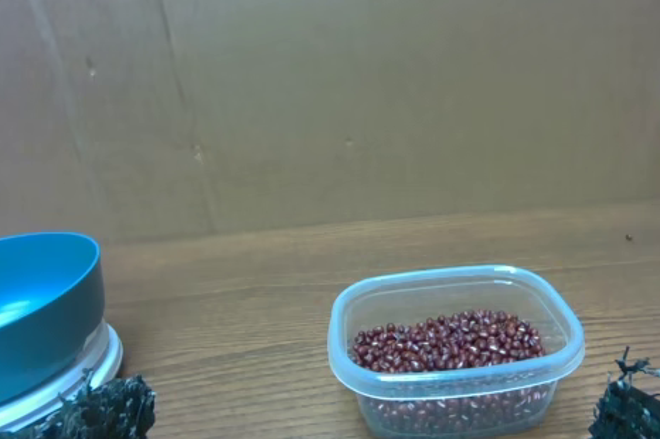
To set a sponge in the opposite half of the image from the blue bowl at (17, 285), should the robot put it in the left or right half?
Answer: right
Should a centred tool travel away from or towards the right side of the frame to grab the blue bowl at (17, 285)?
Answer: away from
